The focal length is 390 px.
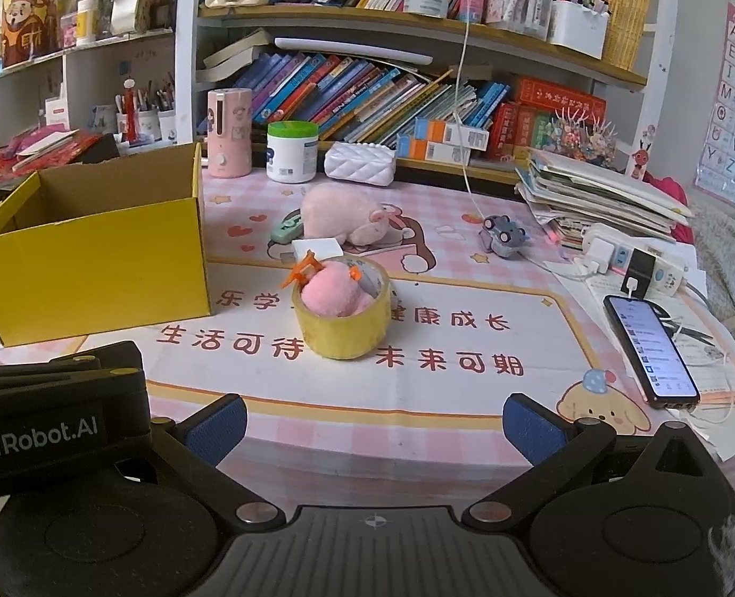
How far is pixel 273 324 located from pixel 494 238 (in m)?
0.313

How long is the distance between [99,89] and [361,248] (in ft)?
3.200

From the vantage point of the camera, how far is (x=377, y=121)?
30.35 inches

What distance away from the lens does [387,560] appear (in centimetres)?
4.6

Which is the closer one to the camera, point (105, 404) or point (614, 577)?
point (614, 577)

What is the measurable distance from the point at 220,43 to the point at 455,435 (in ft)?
2.953

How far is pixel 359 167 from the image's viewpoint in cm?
67.6

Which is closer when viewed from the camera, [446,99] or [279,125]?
[279,125]

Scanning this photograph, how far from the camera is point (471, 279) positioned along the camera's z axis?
1.533 feet

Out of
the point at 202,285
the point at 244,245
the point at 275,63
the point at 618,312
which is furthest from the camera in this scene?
the point at 275,63

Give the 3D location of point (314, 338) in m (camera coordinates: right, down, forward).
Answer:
(-0.044, 0.033, 0.328)

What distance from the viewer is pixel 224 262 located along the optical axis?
0.445m

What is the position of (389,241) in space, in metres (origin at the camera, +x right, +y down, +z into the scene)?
(0.029, -0.075, 0.524)

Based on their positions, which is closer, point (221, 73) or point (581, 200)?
point (581, 200)

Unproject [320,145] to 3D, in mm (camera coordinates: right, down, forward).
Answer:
(-98, -314, 771)

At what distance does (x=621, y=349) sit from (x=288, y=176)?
58.1 centimetres

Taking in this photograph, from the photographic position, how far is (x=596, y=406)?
31.0 centimetres

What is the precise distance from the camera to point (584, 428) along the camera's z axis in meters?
0.085

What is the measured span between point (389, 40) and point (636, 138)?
0.562 metres

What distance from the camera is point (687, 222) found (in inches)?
19.82

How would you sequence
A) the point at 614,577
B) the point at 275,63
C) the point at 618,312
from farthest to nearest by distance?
the point at 275,63 > the point at 618,312 > the point at 614,577

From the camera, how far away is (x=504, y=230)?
50.3 centimetres

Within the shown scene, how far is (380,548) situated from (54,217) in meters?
0.577
